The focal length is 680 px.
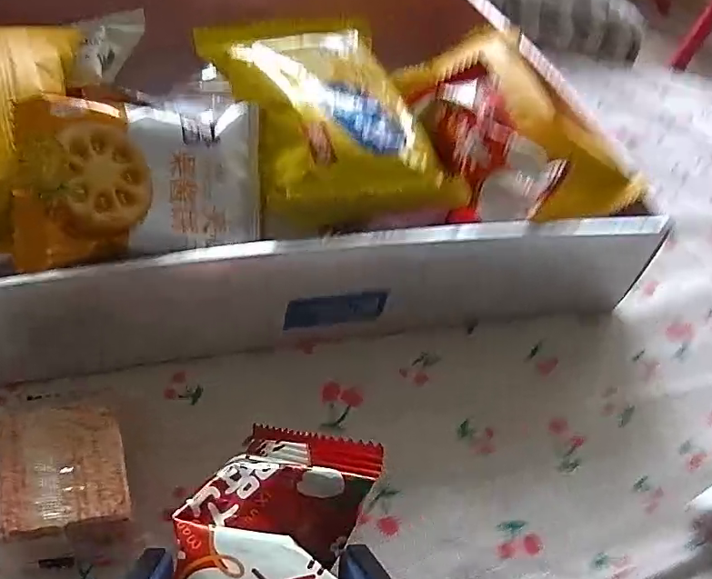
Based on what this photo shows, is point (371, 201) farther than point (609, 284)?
No

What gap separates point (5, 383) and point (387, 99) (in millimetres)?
143

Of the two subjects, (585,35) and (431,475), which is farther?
(585,35)

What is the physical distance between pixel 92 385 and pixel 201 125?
0.266 ft

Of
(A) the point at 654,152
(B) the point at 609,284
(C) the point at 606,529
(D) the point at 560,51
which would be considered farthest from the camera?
(D) the point at 560,51

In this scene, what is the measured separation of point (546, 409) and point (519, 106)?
10.6 cm

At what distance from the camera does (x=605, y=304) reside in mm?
242

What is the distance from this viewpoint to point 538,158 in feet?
0.680

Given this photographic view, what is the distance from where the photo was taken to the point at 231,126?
0.582 ft

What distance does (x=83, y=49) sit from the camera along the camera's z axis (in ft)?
0.723

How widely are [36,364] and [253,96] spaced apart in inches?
3.93

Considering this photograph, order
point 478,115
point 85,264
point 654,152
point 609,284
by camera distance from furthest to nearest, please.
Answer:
point 654,152
point 609,284
point 478,115
point 85,264

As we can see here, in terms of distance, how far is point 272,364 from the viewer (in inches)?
7.83

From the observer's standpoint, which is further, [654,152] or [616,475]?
[654,152]

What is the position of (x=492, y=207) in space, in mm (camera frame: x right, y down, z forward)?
(41, -25, 202)

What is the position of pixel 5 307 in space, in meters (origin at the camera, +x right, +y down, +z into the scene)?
(-0.088, 0.002, 0.155)

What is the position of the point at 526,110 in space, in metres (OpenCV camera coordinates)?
(0.062, -0.065, 0.233)

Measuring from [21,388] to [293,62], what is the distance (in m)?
0.129

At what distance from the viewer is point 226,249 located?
167 millimetres

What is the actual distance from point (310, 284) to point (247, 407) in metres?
0.039

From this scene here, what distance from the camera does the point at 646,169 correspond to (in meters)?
0.325

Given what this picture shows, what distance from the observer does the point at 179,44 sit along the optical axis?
300 mm

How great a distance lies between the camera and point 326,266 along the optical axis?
18.1 cm
